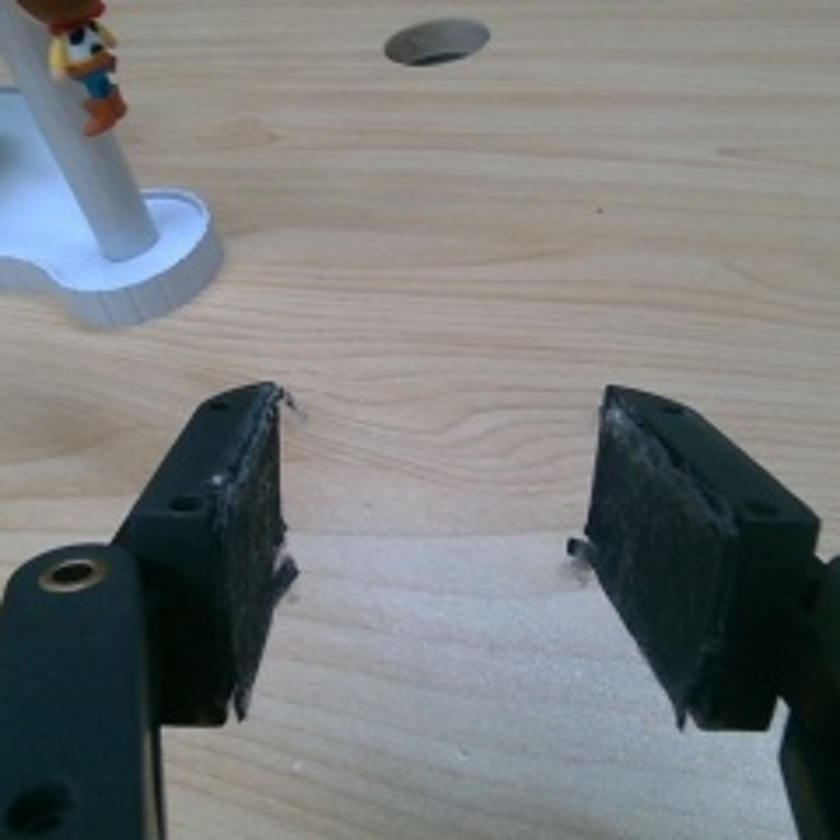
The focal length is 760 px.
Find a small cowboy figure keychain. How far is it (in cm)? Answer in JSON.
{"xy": [82, 61], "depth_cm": 18.1}
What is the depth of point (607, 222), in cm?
24.7
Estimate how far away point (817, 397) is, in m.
0.19
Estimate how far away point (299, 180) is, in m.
0.29
